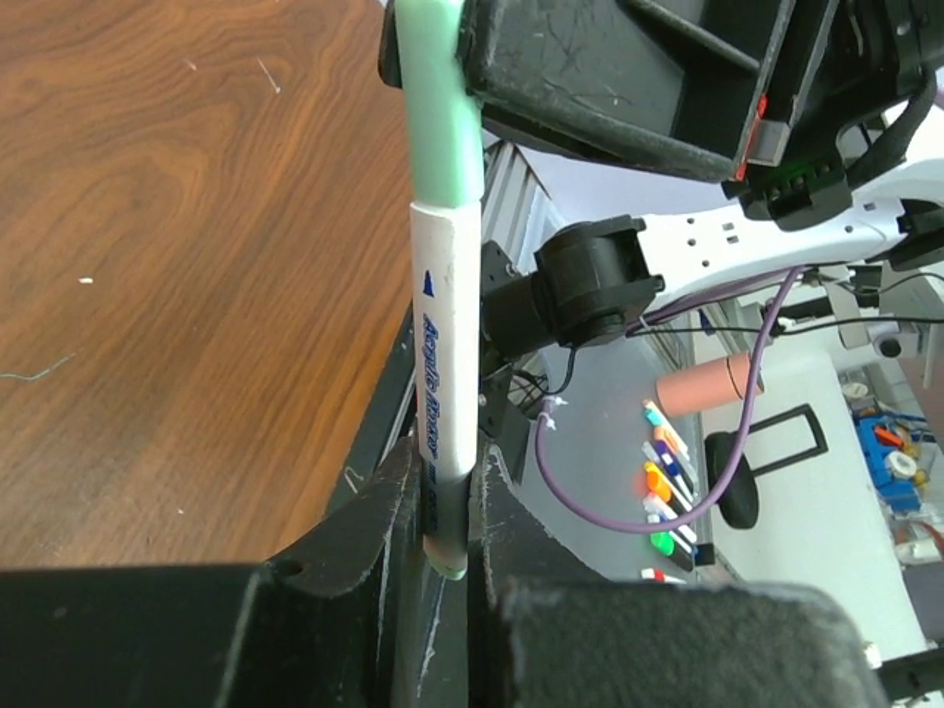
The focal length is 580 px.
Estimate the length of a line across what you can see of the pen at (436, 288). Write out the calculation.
True size ≈ 1.2 cm
Opposite edges: (413, 290), (478, 287)
Size in the image = sqrt((478 - 413)^2 + (290 - 287)^2) = 65 px
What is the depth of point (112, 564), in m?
0.228
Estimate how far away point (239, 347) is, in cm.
30.7
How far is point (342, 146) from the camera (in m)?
0.434
